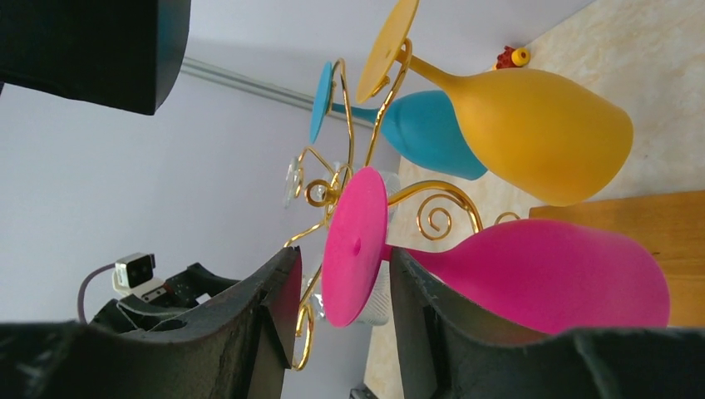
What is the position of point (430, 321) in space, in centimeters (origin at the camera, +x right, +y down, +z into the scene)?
(1.7, 2.6, 7.8)

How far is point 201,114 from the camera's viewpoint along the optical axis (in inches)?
35.10

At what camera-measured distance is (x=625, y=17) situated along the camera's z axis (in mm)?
441

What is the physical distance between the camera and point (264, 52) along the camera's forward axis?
0.789 meters

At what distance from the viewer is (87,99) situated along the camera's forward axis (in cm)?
14.9

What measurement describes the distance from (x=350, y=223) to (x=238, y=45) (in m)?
0.736

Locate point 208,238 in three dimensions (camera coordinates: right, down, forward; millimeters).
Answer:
(-352, 91, 874)

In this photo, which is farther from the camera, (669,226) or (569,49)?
(569,49)

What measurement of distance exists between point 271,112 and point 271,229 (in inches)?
12.15

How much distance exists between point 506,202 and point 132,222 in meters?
0.797

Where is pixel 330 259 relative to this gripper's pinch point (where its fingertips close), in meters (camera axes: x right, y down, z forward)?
(-0.008, 0.010, 0.042)

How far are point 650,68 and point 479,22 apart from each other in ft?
0.879

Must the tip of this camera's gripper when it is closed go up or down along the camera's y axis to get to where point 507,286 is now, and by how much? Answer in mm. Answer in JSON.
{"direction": "down", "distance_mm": 21}

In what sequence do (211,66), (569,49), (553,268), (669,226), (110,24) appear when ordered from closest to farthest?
(110,24), (553,268), (669,226), (569,49), (211,66)

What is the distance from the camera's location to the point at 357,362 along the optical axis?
3.164ft

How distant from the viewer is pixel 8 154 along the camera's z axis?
2.501ft

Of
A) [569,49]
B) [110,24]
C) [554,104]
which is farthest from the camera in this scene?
[569,49]

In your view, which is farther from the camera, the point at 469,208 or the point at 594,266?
the point at 469,208

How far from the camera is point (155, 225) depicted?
33.07 inches

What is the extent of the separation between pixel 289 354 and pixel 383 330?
2.609 ft

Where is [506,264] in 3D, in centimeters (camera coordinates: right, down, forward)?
(7.7, 3.1, 17.8)

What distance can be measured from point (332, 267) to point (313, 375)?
2.797ft

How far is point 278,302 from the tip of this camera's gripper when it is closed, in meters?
0.054

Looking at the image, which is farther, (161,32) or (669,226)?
(669,226)

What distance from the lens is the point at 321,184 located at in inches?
11.08

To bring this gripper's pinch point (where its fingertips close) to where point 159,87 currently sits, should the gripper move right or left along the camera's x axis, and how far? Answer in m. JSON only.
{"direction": "left", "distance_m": 0.081}

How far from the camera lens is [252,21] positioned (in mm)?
688
